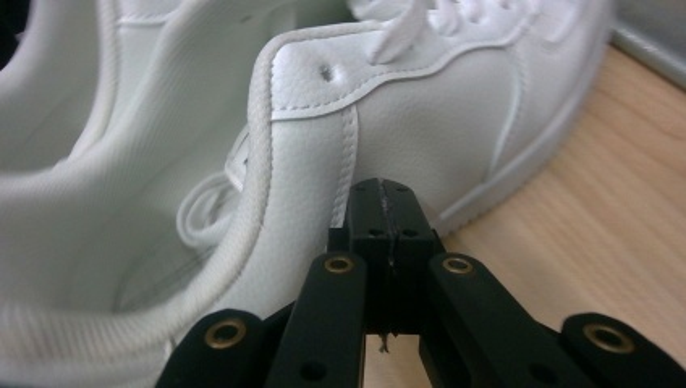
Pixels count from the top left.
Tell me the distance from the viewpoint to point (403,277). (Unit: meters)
0.081
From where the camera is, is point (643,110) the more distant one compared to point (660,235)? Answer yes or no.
yes
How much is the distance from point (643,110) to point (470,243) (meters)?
0.110
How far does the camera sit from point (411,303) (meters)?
0.082
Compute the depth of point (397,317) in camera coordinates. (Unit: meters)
0.082
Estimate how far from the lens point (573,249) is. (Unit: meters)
0.151
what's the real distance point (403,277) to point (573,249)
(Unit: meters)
0.111
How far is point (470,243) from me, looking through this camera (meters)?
0.159
